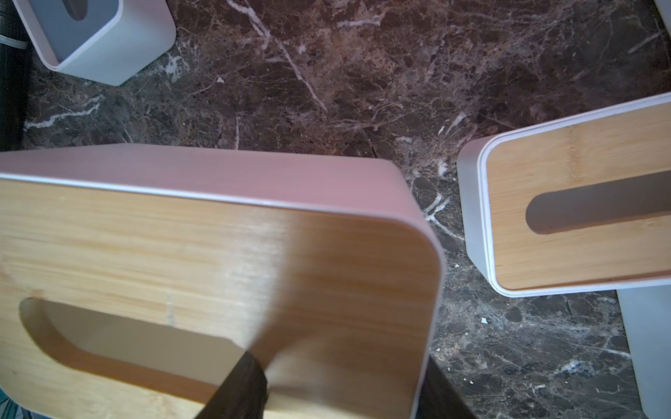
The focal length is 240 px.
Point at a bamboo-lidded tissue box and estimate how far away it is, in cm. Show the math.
Pixel: (564, 185)
Edge pixels: (563, 119), (579, 291)
Size in the image = sqrt((579 - 563)**2 + (291 - 119)**2) = 173 px
Real size ~ 12.3 cm
Distance = focal length * real size / size in the image = 240 * 12.3 / 173 = 17.1 cm
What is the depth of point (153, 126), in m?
0.302
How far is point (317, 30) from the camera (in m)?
0.238
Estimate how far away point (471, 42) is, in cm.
21.3
